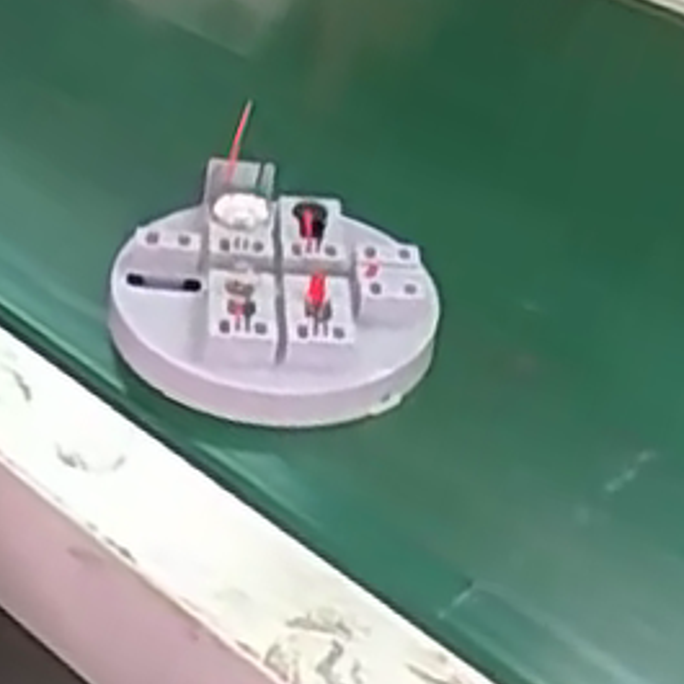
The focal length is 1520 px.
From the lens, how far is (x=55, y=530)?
422mm

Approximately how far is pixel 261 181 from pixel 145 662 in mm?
178

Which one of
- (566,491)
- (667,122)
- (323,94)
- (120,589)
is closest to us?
(120,589)

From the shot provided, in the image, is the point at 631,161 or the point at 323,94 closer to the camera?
the point at 631,161

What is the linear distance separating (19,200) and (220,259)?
0.404 ft

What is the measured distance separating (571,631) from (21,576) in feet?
0.52

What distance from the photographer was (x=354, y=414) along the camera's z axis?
467mm

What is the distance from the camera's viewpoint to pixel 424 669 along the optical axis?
1.266 ft

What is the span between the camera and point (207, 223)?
0.50 metres

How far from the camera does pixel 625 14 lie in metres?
0.77

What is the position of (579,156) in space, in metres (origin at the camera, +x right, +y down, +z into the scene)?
(0.135, -0.106, 0.870)

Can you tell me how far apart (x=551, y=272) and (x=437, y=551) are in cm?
53.9

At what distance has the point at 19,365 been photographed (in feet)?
1.51

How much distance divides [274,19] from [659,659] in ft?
2.06

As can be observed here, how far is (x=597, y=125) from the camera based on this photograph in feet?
2.76

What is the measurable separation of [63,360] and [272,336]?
6.6 centimetres

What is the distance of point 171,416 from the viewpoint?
0.46 m

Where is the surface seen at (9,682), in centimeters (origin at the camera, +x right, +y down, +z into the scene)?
(-27.5, 28.1, 125.5)

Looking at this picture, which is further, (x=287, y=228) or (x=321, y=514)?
(x=287, y=228)

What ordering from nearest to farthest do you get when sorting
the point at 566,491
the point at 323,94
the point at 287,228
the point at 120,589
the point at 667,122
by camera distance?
the point at 120,589 → the point at 566,491 → the point at 287,228 → the point at 667,122 → the point at 323,94

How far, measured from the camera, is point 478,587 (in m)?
0.41

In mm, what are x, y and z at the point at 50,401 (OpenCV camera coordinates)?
(-87, 18, 451)

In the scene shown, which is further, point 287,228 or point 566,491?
point 287,228
